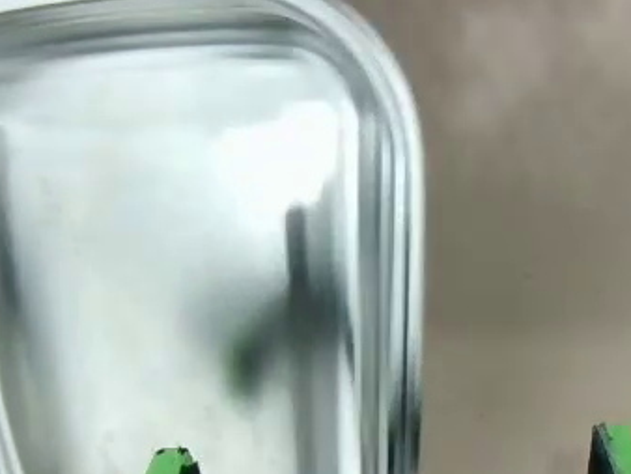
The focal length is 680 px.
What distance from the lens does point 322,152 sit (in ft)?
0.492

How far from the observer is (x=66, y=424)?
17.9 centimetres

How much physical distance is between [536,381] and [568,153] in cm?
5.7

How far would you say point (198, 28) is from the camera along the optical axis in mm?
145

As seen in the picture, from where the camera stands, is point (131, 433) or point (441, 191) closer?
point (441, 191)

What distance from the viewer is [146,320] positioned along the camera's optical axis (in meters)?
0.167

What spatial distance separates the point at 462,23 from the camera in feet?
0.461

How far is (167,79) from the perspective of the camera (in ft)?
0.494

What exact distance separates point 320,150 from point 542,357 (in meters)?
0.073

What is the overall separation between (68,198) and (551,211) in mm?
116

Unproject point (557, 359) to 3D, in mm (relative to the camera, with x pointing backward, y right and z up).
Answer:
(-157, 59, -30)

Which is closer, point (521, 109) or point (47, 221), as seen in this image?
point (521, 109)

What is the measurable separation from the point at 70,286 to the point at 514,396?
116mm

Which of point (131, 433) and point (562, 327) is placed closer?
point (562, 327)

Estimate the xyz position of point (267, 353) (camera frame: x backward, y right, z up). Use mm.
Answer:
(-165, -12, -28)

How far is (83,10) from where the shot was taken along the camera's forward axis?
14.0 cm

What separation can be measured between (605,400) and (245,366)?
3.62 inches

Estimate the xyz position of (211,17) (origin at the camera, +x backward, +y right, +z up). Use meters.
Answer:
(-0.142, -0.023, 0.047)

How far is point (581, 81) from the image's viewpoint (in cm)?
14.0

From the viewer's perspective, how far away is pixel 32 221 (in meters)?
0.165

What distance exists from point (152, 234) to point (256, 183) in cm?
2.9
